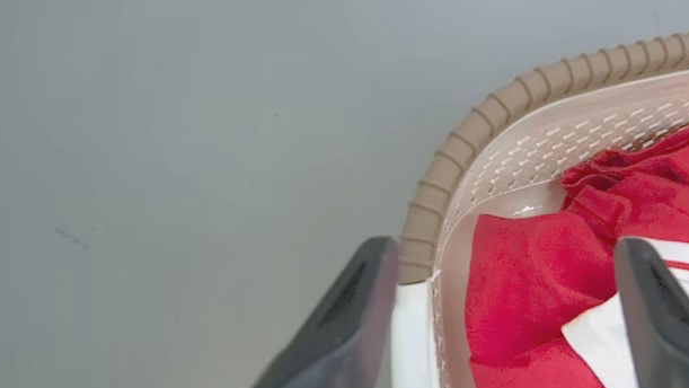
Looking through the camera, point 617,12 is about 30.3cm away.
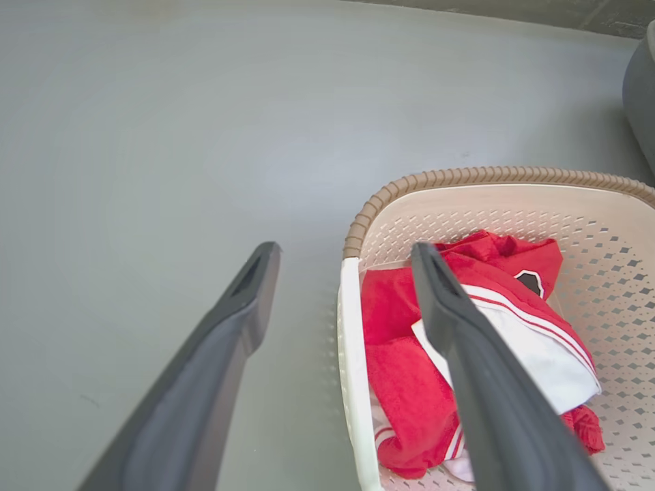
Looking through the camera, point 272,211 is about 34.3cm away.
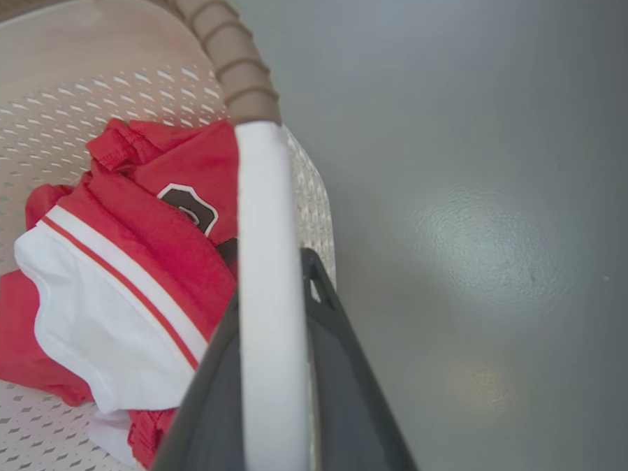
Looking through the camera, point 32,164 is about 19.1cm away.
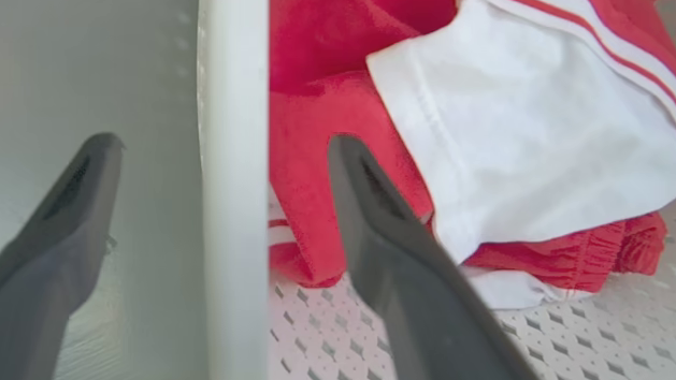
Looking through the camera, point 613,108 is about 19.9cm away.
